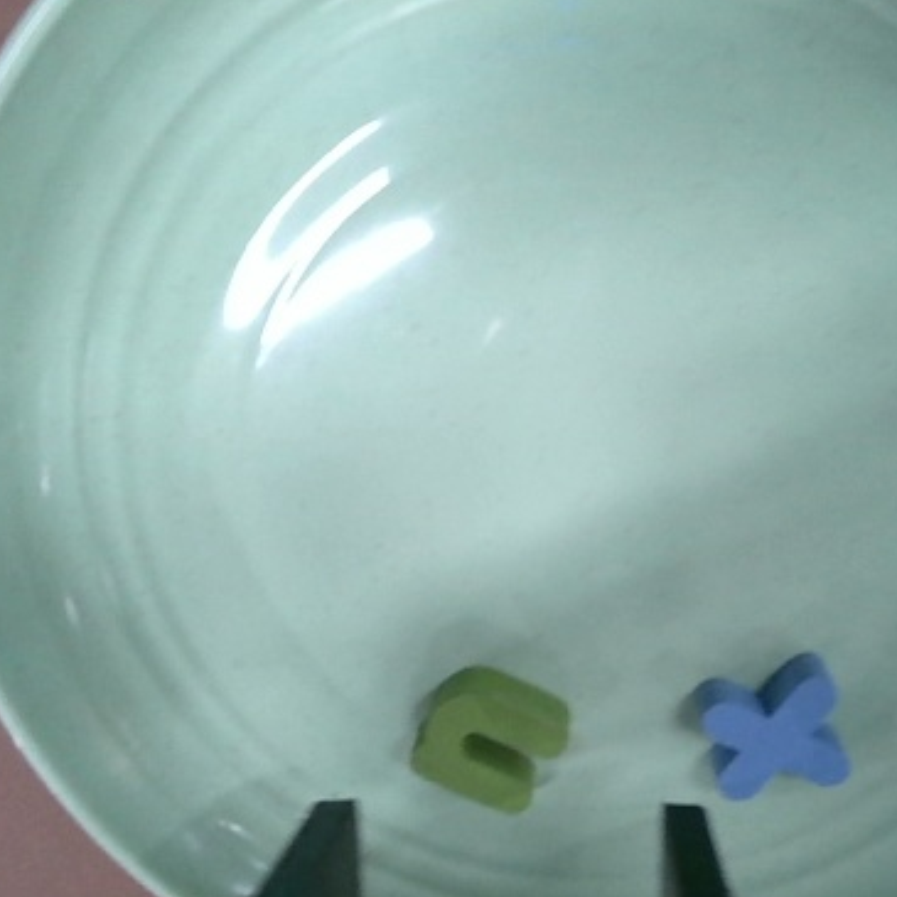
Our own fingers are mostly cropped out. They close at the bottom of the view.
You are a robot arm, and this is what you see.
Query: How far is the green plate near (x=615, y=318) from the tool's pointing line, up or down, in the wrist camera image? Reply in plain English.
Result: Move 0.10 m up.
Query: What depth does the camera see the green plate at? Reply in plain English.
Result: Estimated at 0.15 m.
